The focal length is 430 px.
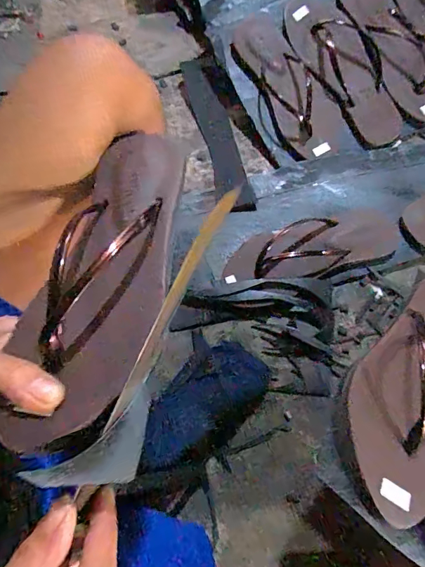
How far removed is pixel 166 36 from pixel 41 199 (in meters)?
0.502

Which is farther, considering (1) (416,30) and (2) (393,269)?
(1) (416,30)

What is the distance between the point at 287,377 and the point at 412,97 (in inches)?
18.01

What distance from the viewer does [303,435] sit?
19.61 inches

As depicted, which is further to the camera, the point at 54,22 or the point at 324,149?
the point at 54,22

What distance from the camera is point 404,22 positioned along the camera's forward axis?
0.619m

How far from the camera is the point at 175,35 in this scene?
69.8 centimetres

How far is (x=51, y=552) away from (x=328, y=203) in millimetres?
500

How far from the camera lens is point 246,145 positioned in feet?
2.089

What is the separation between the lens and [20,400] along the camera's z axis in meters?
0.246

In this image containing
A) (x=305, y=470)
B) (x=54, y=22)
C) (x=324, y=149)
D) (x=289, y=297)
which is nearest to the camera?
(x=305, y=470)

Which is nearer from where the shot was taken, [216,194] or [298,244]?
[298,244]

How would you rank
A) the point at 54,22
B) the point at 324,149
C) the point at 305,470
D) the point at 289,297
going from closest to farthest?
the point at 305,470
the point at 289,297
the point at 324,149
the point at 54,22

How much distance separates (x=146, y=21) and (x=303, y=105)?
313 mm

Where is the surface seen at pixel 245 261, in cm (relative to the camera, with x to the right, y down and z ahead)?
(4.4, -2.8, 55.2)

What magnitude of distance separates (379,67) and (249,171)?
0.251m

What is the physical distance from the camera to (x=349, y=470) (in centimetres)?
45.8

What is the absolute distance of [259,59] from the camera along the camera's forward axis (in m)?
0.618

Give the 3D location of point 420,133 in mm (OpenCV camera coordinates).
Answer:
(311, -224, 621)

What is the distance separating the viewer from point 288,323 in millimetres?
546

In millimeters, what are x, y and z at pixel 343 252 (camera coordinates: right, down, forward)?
(170, -40, 546)

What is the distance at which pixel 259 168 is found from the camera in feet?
2.030

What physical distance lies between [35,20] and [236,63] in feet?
1.213
